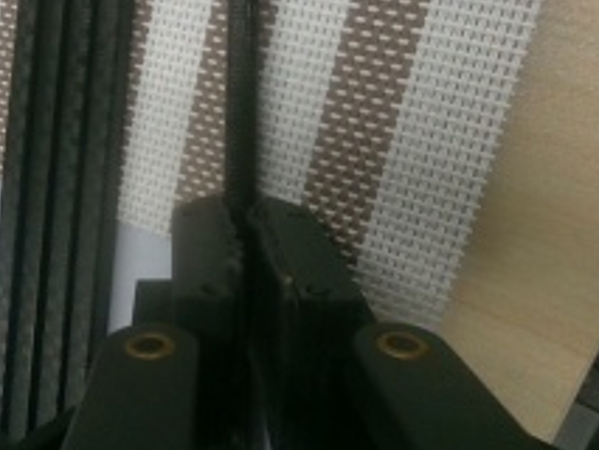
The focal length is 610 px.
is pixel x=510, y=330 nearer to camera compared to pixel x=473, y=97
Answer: nope
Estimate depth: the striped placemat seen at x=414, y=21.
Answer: about 0.097 metres
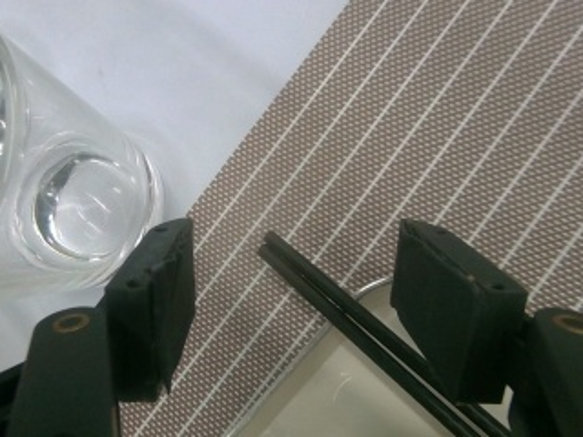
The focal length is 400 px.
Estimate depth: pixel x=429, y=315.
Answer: about 0.088 metres
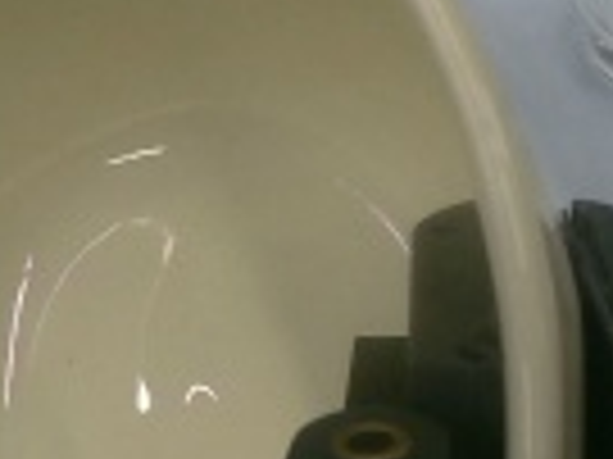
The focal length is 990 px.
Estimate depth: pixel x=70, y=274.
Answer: about 0.183 metres
